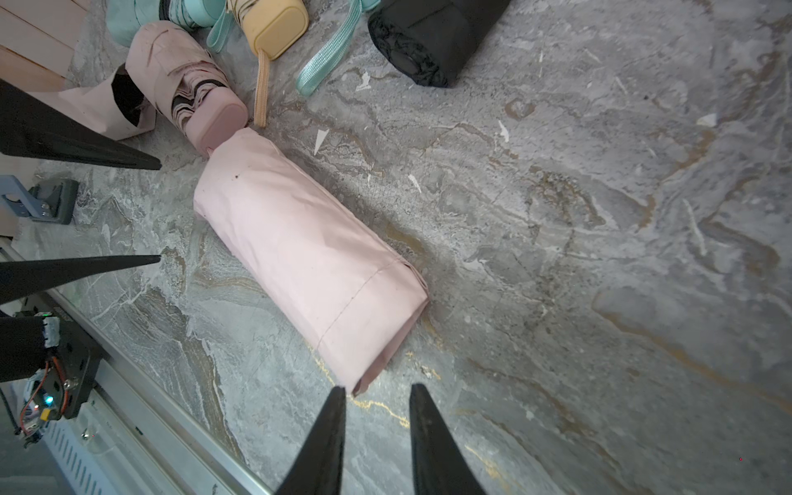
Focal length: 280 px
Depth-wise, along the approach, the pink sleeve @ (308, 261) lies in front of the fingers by 6 centimeters.
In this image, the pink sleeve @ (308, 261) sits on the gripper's left.
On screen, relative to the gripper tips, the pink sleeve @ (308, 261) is higher.
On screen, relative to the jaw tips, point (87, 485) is lower.
